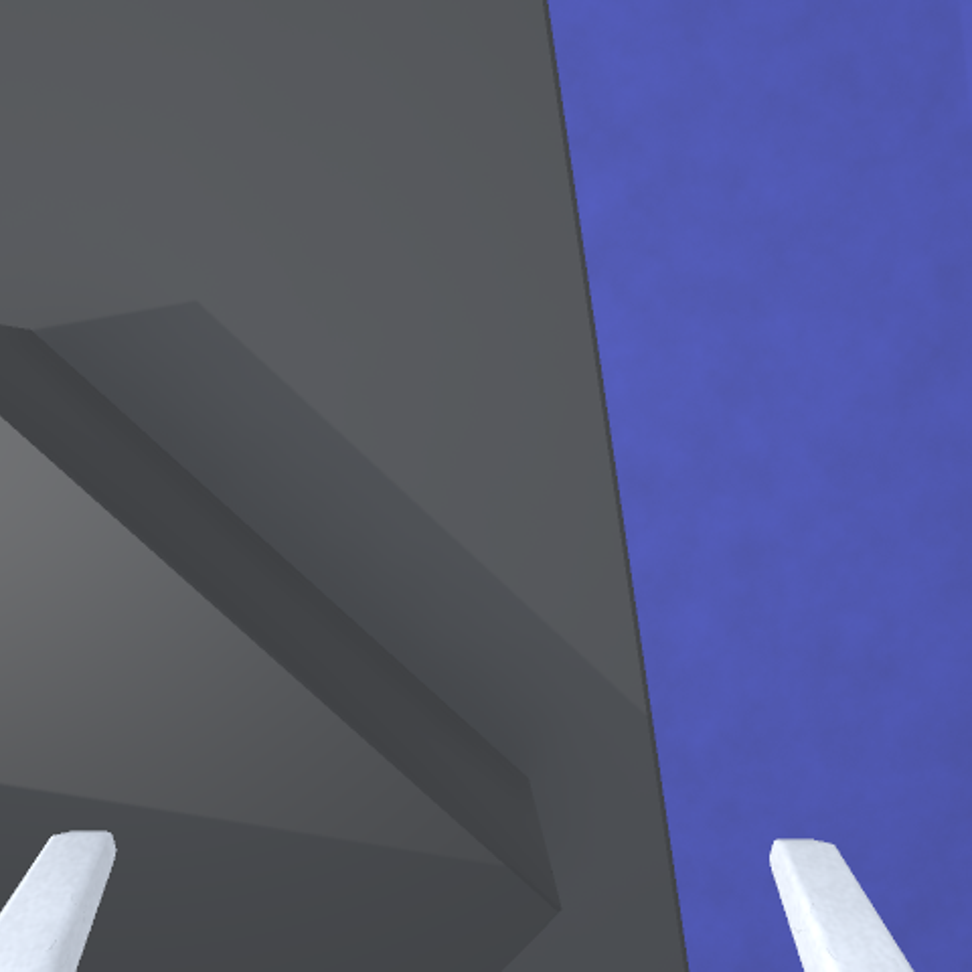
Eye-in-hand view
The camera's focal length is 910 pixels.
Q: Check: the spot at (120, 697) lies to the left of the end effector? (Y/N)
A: Y
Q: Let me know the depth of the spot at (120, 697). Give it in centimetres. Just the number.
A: 21.2
